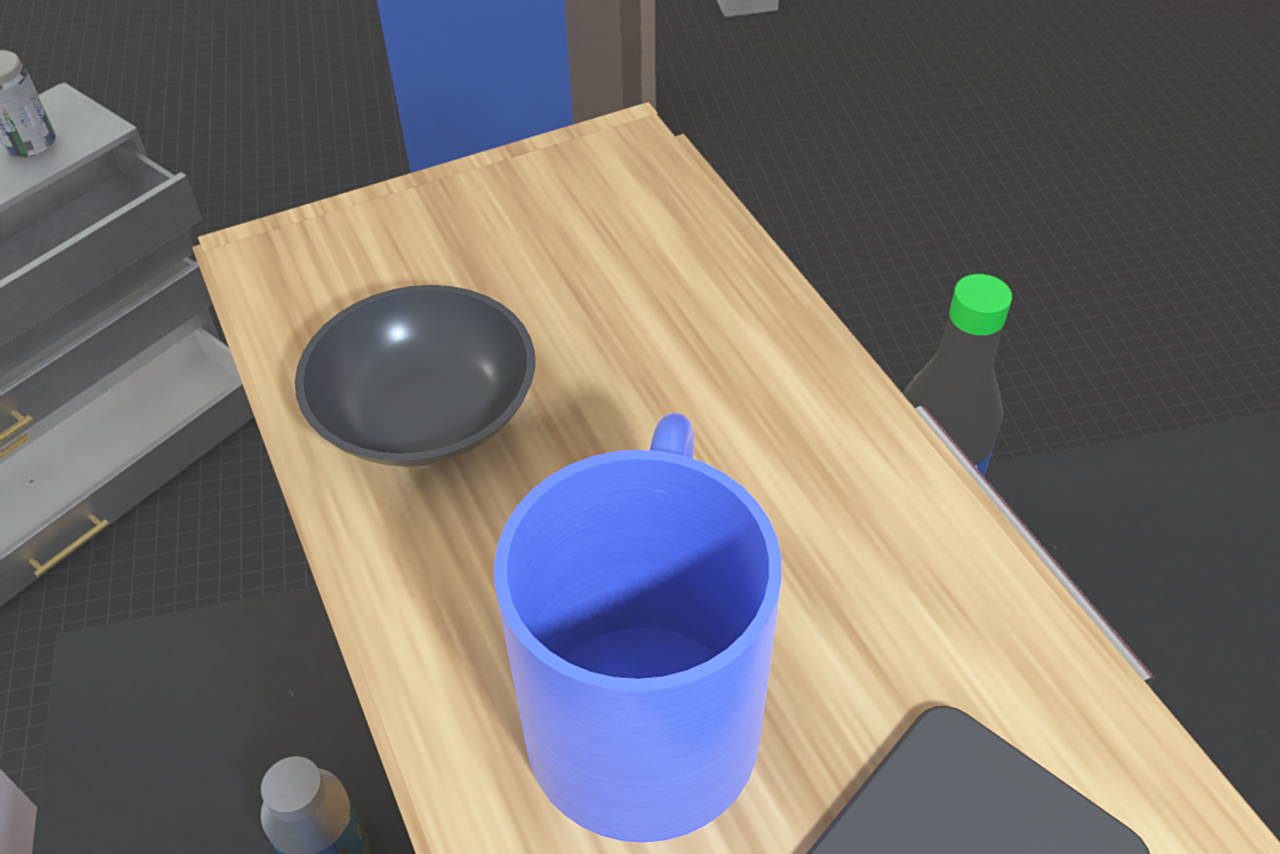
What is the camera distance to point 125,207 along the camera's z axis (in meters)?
1.77

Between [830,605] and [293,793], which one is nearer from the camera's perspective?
[830,605]

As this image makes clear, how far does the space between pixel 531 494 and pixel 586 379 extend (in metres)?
0.15

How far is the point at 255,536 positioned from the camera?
6.556ft

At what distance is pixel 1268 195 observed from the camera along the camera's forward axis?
2.52 metres

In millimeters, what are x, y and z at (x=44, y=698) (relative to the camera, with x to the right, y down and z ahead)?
(-886, 404, 1814)

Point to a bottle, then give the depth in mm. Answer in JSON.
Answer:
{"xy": [309, 811], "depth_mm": 625}

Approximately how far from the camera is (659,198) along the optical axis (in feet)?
1.69

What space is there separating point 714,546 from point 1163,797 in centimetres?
14.6

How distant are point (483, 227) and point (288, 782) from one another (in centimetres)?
31.4

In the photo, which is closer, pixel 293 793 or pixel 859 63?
pixel 293 793

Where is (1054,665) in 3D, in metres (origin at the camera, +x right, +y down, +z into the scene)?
(0.126, 0.072, 0.370)

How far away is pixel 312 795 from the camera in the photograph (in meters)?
0.62

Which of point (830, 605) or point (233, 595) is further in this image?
point (233, 595)

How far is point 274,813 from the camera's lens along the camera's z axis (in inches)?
24.51

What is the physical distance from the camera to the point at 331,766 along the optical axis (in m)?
0.73

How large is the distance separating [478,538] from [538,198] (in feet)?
0.57

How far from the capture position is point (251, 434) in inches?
84.26
